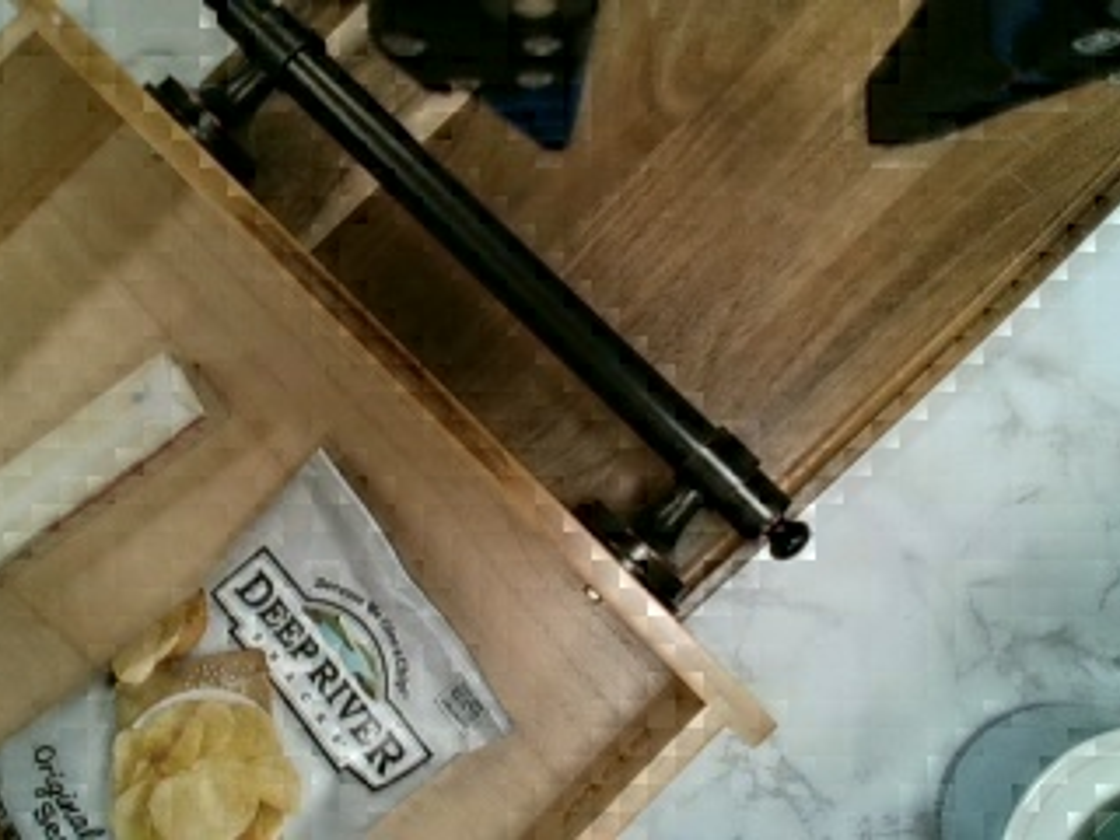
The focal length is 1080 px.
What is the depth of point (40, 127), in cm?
42.5
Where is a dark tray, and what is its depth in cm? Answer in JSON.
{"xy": [799, 225], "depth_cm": 45.3}
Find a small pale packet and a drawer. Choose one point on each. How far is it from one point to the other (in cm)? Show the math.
Small pale packet: pixel (57, 463), depth ≈ 41.4 cm
Drawer: pixel (12, 330), depth ≈ 45.7 cm
Difference across the image ≈ 6.5 cm
Depth difference = 45.7 − 41.4 = 4.3 cm
Straight-line distance = √(difference across the image² + depth difference²) = √(6.5² + 4.3²) = 7.8 cm
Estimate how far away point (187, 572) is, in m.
0.441
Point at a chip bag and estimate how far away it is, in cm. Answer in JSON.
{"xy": [295, 698], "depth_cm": 40.2}
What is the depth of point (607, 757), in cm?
41.5
